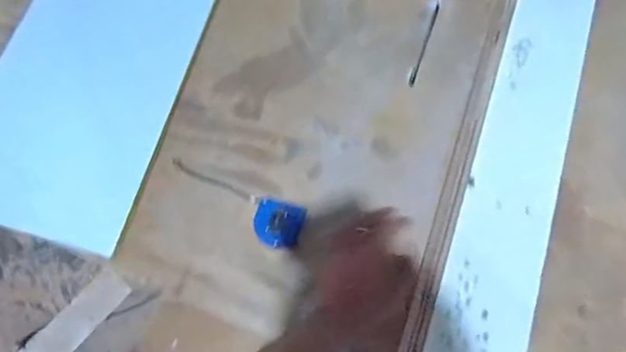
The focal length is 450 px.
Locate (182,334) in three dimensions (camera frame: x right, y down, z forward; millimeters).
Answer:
(-174, 210, 588)

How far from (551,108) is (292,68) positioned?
389mm

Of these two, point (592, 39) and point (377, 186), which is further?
point (592, 39)

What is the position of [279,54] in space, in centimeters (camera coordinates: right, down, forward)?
(-5.5, -19.2, 71.1)

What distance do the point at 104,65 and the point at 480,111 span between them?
2.114ft

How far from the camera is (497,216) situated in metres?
0.643

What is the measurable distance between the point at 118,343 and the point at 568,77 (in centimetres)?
138.8

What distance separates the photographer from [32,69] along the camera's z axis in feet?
2.315

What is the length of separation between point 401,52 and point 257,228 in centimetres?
37.3

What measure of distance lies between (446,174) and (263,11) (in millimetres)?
379

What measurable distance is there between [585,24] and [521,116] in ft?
0.694

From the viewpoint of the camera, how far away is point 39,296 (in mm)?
1392

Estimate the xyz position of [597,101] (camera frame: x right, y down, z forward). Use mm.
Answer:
(425, -112, 718)

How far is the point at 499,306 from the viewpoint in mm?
604

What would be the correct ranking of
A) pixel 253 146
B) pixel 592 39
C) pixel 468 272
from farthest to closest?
pixel 592 39 > pixel 253 146 > pixel 468 272

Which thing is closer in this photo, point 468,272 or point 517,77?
point 468,272

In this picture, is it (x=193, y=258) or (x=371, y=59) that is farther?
(x=371, y=59)

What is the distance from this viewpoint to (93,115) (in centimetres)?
77.3

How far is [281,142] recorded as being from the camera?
26.79 inches

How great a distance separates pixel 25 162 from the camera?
664 millimetres

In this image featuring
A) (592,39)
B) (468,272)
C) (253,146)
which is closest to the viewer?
(468,272)

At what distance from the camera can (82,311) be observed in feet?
4.437

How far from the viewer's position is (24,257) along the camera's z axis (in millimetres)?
1397
